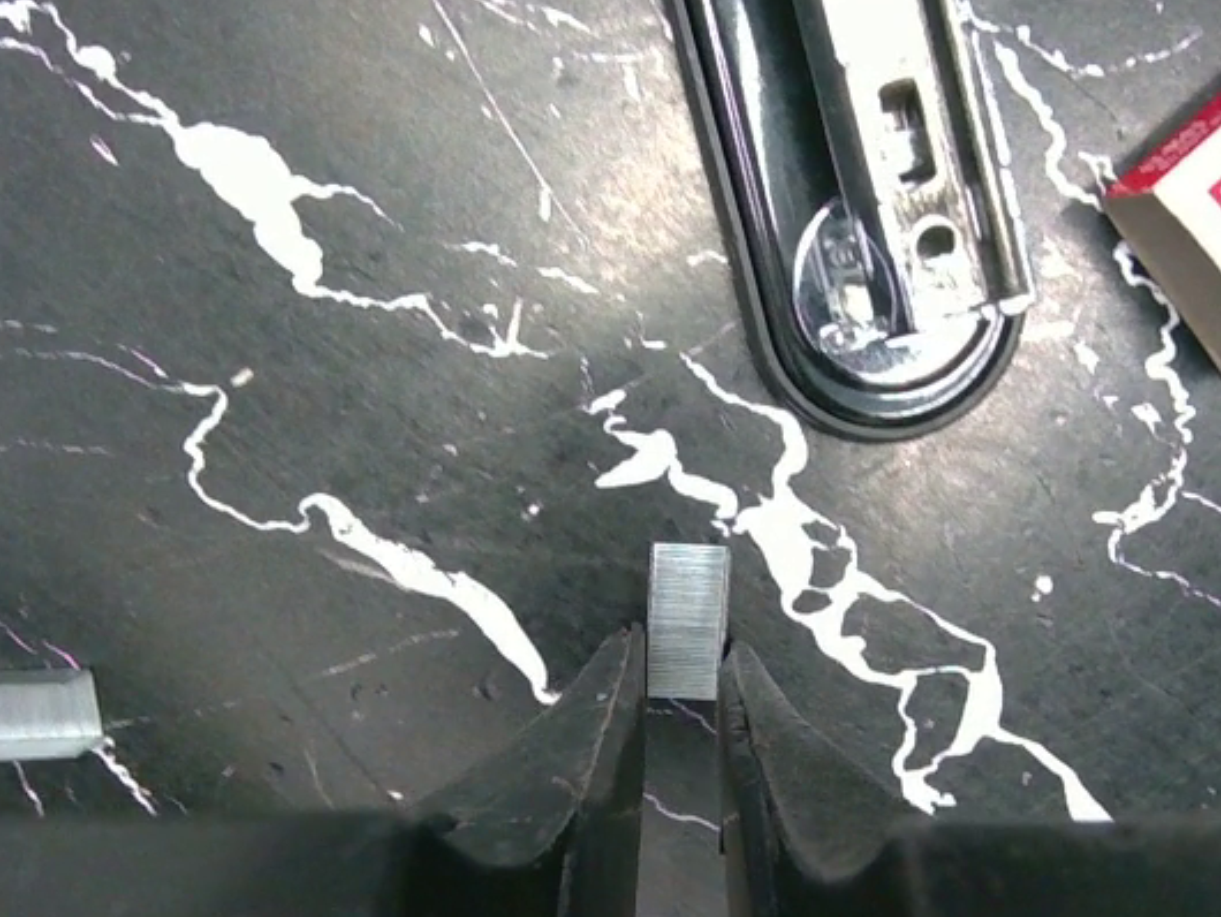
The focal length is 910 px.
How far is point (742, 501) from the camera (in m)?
0.15
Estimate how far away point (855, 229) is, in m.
0.12
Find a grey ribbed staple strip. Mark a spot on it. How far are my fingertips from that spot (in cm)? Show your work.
Where the fingertips would meet: pixel (681, 664), depth ~ 14.9 cm
Grey ribbed staple strip: pixel (31, 715), depth ~ 14.8 cm
Forward = object depth - fingertip depth = 14.8 - 14.9 = -0.1 cm
Right of the fingertips ~ -10.8 cm
Down from the fingertips ~ 0.9 cm
Straight-line distance = sqrt(forward**2 + right**2 + down**2) = sqrt((-0.1)**2 + (-10.8)**2 + 0.9**2) = 10.8 cm
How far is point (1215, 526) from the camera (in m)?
0.15
